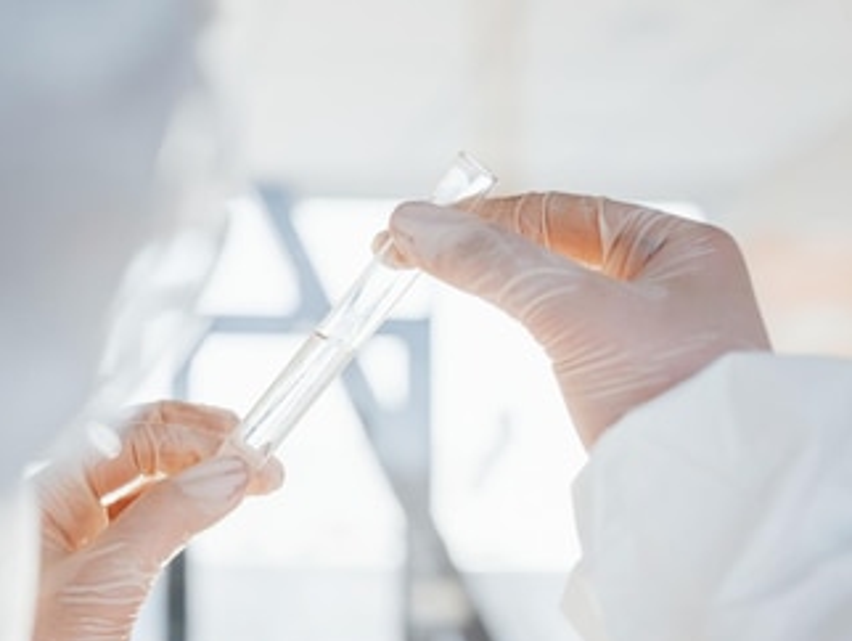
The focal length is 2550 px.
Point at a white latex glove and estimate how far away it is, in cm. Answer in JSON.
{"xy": [596, 290], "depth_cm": 79.7}
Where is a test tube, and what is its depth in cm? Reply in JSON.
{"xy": [347, 327], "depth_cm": 86.5}
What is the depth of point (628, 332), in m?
0.782
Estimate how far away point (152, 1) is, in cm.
49.0
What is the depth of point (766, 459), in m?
0.720
